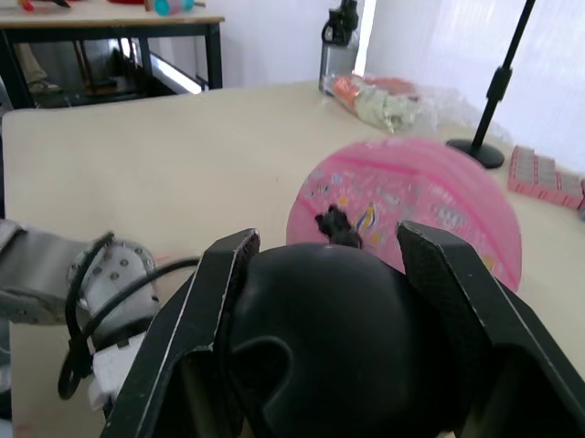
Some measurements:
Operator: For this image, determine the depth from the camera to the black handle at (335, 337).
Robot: roughly 63mm
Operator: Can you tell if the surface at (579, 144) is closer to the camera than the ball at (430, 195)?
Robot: no
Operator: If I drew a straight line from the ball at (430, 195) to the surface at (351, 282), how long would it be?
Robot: roughly 164mm
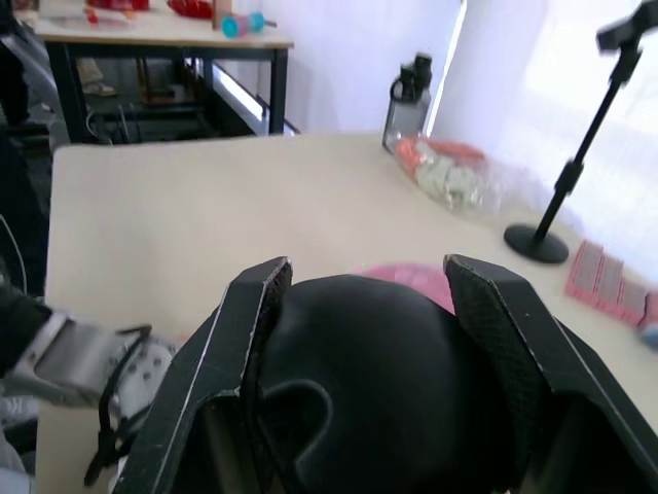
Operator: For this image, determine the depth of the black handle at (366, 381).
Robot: roughly 63mm
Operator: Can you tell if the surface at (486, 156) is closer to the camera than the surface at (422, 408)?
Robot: no
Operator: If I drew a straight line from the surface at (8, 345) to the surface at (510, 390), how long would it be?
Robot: roughly 337mm
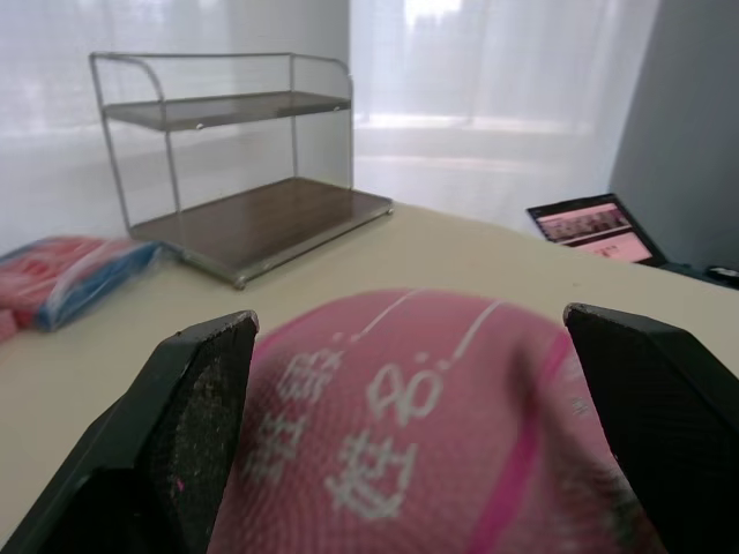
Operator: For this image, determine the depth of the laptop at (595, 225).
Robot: roughly 998mm
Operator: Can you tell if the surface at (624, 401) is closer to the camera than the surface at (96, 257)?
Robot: yes
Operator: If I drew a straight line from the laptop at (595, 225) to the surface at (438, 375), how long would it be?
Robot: roughly 1035mm
